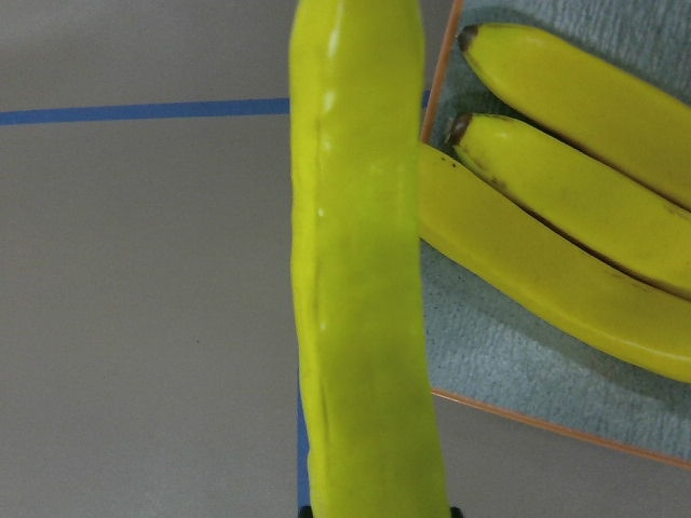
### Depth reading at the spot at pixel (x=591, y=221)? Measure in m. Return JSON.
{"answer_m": 0.231}

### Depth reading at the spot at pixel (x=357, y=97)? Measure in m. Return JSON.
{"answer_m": 0.127}

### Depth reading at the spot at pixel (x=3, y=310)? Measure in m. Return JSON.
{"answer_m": 0.420}

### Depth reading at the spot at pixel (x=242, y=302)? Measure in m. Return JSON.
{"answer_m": 0.357}

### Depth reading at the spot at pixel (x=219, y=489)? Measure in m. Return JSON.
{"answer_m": 0.382}

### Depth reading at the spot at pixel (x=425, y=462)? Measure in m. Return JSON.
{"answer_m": 0.132}

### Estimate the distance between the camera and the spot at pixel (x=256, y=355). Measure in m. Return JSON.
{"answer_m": 0.359}

